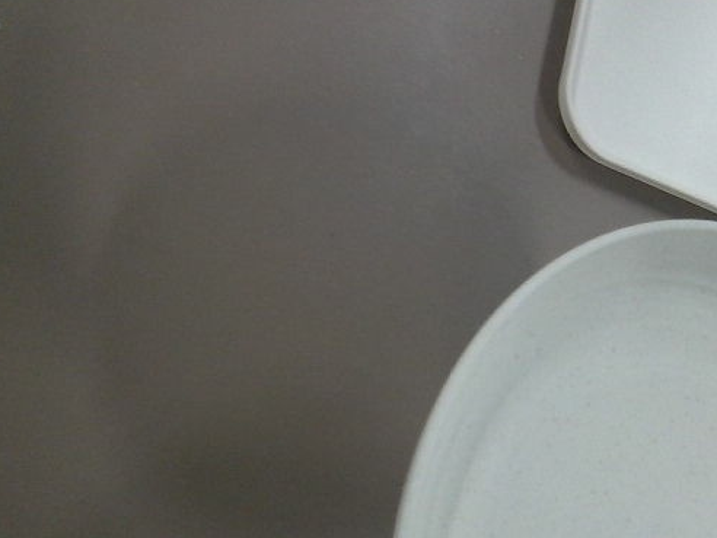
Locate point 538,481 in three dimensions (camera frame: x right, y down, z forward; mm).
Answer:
(50, 59, 191)

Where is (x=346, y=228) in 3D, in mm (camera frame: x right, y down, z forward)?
(-5, -18, 294)

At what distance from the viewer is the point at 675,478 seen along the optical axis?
206 millimetres

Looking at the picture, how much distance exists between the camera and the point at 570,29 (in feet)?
1.143

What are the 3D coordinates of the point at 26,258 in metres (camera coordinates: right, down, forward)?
(-0.121, -0.004, 0.244)

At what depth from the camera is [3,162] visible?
0.245 m

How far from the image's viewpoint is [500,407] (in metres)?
0.188

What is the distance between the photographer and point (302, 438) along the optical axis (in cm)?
27.5

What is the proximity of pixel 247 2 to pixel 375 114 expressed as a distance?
7.3 centimetres

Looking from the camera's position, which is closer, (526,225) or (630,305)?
(630,305)

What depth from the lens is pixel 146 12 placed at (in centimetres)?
27.2

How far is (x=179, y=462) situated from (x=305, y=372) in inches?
2.35

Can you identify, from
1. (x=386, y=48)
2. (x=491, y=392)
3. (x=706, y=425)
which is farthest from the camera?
(x=386, y=48)

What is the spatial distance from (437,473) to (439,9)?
0.765 ft

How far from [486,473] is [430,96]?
19.0 centimetres

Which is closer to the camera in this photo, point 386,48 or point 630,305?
point 630,305

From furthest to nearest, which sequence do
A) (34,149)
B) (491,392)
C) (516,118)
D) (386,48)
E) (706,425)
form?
(516,118) → (386,48) → (34,149) → (706,425) → (491,392)

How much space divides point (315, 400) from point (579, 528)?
0.119 m

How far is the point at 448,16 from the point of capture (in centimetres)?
32.6

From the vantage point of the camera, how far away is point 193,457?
0.848 ft

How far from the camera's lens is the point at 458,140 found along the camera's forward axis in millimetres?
320

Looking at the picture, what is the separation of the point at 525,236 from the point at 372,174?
0.082 meters
